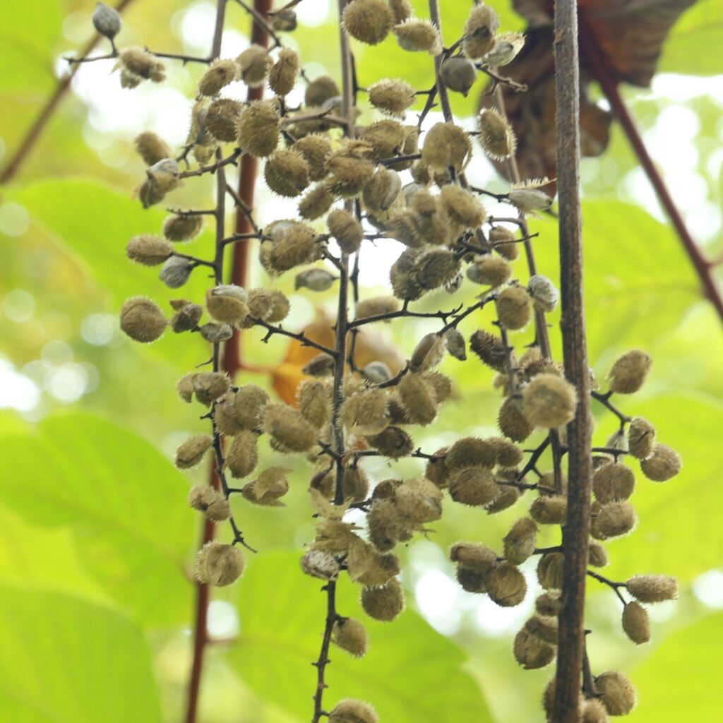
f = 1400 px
object width the fuzzy seed pod at pixel (259, 128): 0.7 cm
